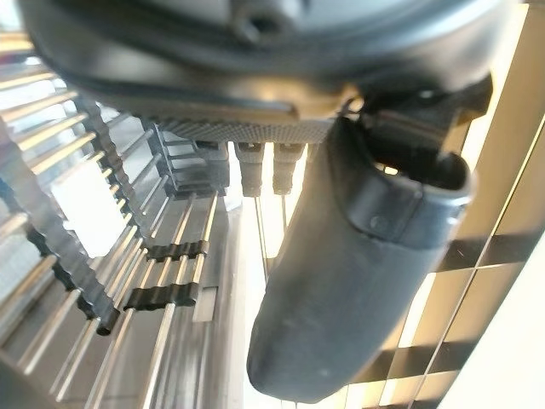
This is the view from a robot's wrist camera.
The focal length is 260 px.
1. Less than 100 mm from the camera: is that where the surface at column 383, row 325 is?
yes
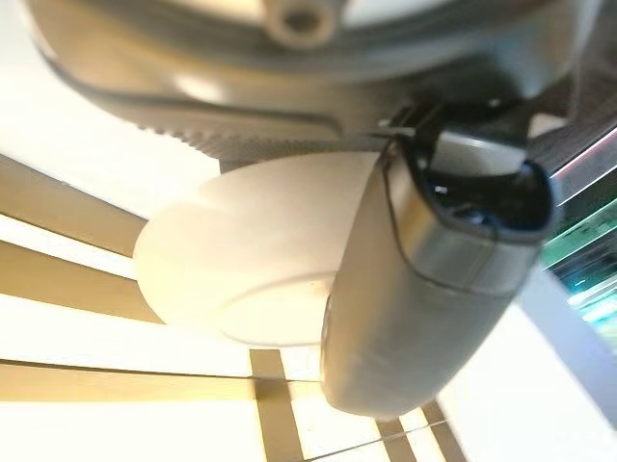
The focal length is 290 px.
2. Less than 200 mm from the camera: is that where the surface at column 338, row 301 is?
yes
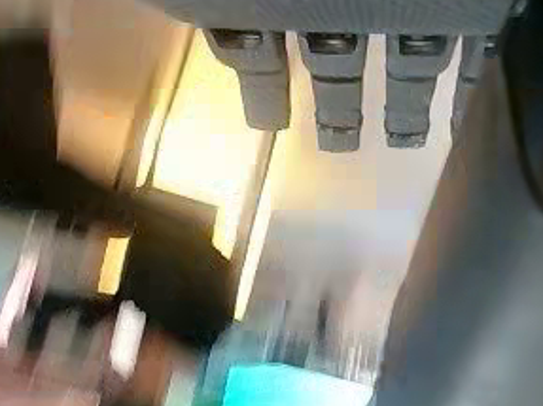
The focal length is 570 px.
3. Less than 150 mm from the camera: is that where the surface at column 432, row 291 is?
yes
